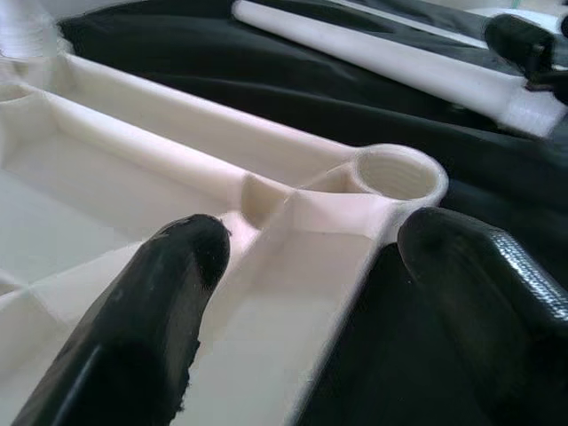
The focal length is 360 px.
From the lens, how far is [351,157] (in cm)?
26.1

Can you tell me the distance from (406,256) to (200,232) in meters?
0.06

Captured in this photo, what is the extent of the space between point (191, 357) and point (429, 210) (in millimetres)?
67

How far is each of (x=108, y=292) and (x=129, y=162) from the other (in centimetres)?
24.9

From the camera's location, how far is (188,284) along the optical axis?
0.07 meters

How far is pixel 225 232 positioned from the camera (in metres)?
0.10

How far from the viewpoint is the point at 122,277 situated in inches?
2.58

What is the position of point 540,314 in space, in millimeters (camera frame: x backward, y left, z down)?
(-57, -41, 16)

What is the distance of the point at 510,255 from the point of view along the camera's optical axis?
0.219 feet

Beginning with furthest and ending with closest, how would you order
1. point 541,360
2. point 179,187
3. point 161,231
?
point 179,187, point 161,231, point 541,360

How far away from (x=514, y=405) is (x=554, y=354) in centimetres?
1.2

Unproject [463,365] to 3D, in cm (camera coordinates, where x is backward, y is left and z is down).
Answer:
(-7.6, -3.8, 3.2)

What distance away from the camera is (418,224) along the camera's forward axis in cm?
9.4

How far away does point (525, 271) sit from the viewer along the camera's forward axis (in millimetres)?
64

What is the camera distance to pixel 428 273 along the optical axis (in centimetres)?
8.8

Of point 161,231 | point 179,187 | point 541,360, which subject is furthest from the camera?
point 179,187

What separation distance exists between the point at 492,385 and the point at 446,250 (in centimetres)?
2.7

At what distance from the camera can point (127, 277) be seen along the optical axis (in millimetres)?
65

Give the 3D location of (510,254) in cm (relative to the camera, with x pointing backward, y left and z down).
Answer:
(-6.7, -4.2, 0.7)

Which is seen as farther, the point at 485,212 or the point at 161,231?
the point at 485,212

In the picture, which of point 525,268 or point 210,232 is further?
point 210,232

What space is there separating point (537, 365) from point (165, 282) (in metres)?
0.06

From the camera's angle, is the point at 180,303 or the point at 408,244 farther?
the point at 408,244
